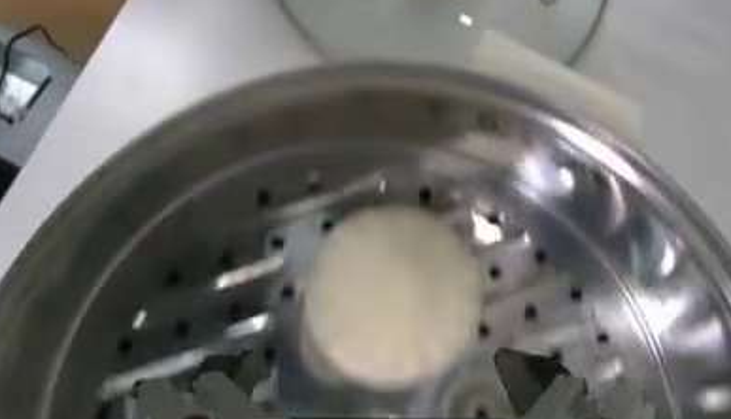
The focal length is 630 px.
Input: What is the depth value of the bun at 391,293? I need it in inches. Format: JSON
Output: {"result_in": 9.8}
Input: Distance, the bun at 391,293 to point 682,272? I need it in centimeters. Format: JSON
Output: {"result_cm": 11.7}
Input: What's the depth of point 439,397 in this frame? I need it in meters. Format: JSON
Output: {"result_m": 0.279}
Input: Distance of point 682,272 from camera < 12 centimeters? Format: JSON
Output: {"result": false}
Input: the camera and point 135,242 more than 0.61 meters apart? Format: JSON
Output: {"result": false}
